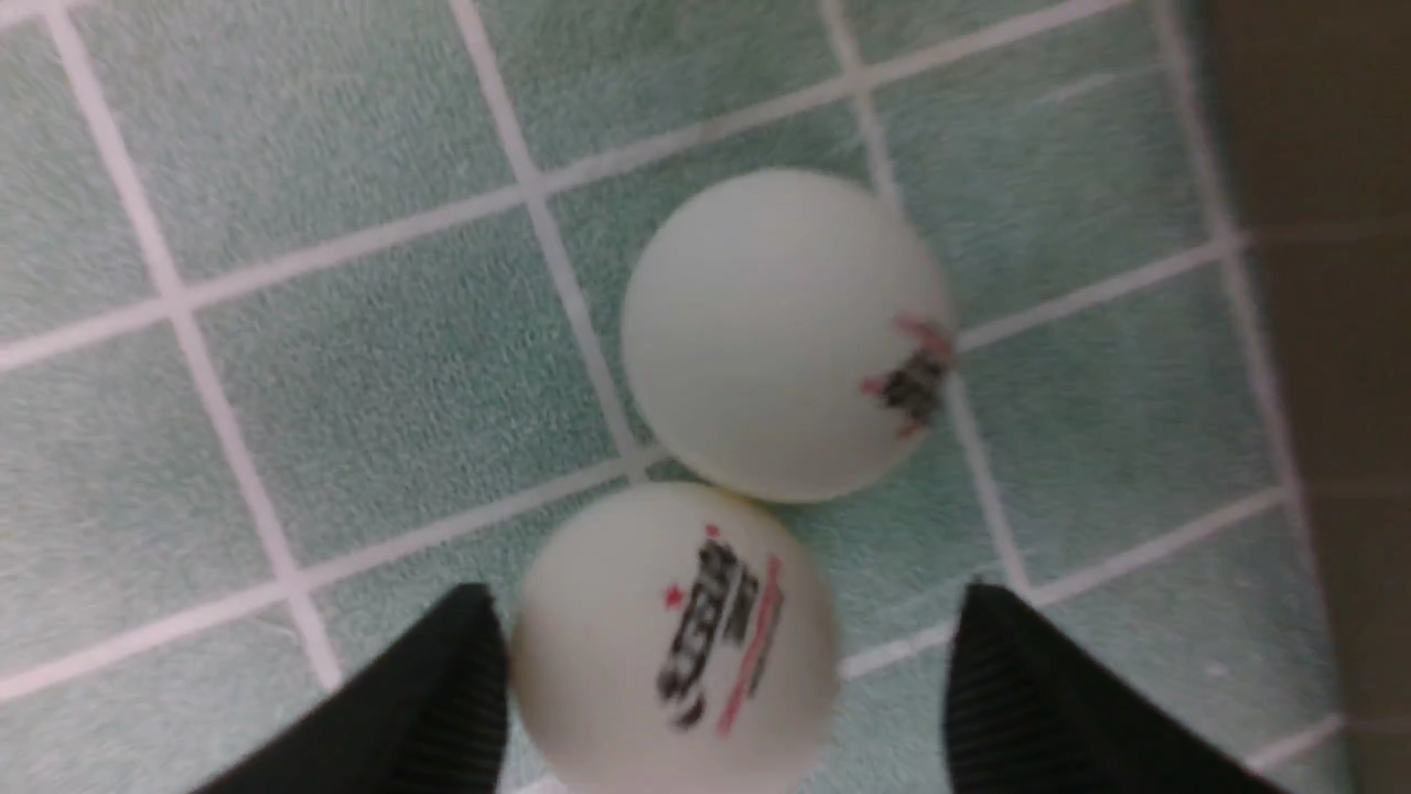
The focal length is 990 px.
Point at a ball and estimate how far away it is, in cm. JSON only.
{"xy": [674, 643], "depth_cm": 10.7}
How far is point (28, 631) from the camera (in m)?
0.13
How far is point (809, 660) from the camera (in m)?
0.11
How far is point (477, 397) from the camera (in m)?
0.14
